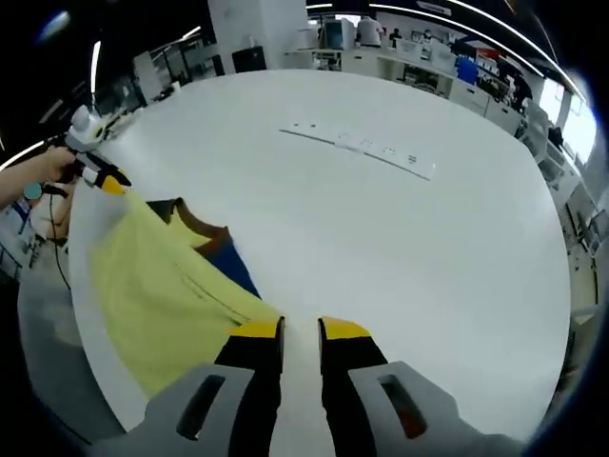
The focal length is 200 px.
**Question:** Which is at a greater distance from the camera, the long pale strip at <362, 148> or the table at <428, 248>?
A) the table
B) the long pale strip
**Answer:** B) the long pale strip

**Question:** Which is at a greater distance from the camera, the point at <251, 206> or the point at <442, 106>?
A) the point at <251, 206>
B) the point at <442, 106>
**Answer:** B) the point at <442, 106>

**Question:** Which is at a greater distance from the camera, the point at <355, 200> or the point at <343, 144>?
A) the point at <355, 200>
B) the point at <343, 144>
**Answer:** B) the point at <343, 144>

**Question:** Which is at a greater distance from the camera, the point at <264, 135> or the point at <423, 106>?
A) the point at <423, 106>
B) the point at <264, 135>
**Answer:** A) the point at <423, 106>

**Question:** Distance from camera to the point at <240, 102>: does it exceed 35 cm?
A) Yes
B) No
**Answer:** A) Yes

